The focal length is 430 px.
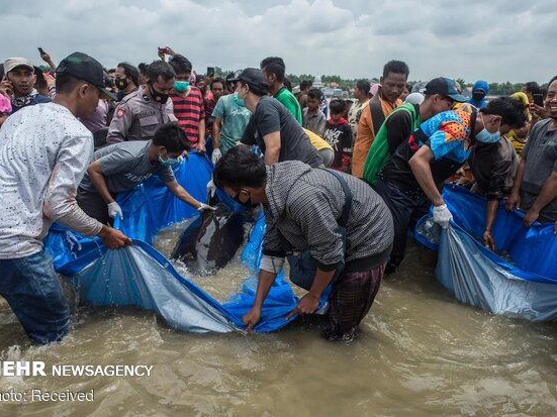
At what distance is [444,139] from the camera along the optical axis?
2881 millimetres

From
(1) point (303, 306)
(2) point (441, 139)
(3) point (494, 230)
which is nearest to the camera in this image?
(1) point (303, 306)

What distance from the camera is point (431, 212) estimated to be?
3.27m

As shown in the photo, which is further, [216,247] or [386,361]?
[216,247]

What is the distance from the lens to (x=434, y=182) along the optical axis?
3.17 m

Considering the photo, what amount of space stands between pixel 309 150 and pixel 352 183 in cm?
120

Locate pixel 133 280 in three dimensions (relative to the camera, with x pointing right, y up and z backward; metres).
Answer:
(-0.89, -0.44, -2.64)

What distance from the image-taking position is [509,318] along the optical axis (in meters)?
2.90

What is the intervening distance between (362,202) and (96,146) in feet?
10.8

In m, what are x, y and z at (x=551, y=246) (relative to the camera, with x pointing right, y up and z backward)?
(1.92, -0.27, -3.03)

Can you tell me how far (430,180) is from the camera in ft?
9.74

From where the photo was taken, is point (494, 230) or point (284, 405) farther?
point (494, 230)

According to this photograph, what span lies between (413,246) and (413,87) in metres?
8.45

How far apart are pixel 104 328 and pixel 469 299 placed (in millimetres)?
2488

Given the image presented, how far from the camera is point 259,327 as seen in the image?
8.38 feet

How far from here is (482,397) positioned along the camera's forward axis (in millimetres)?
2146

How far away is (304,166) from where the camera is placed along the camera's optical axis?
2.22m

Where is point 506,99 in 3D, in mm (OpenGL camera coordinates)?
(1663, 795, -3143)

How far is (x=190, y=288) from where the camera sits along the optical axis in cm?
250

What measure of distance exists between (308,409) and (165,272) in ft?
3.65

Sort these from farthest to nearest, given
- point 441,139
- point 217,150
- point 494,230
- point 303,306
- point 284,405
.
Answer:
point 217,150, point 494,230, point 441,139, point 303,306, point 284,405

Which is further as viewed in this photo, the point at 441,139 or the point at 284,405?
the point at 441,139

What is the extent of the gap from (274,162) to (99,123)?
2.58 m
